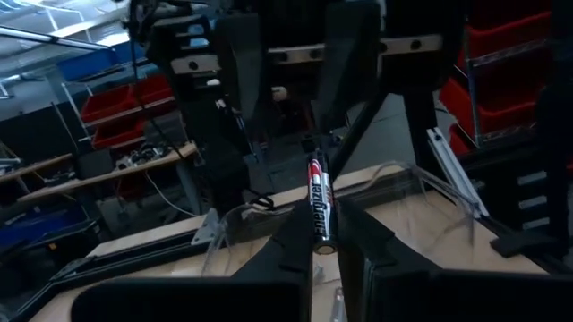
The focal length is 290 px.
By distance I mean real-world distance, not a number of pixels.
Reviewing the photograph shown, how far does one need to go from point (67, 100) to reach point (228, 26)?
4204 millimetres

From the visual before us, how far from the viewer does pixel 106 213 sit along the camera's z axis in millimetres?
3285

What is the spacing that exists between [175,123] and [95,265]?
2.697 meters

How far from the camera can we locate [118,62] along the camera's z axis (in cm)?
322.8

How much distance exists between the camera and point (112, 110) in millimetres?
3289

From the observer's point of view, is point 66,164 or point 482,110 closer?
point 482,110

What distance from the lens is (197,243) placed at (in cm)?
52.1

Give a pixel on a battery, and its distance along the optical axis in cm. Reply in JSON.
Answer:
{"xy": [320, 207], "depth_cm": 9.7}

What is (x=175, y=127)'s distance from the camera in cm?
305.1

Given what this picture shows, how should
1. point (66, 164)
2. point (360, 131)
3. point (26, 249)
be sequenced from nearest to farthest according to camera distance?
point (360, 131), point (26, 249), point (66, 164)

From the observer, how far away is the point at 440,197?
0.468 metres

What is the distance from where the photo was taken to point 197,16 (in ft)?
0.598

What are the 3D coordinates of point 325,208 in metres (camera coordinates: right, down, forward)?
(0.012, 0.015, 0.096)

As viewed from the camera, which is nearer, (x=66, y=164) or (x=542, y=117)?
(x=542, y=117)

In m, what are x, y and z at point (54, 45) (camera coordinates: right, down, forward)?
(-2.942, -1.488, 3.601)

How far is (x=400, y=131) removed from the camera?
3.583 m

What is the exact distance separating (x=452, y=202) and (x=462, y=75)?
1.036 metres

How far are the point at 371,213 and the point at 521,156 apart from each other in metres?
0.266
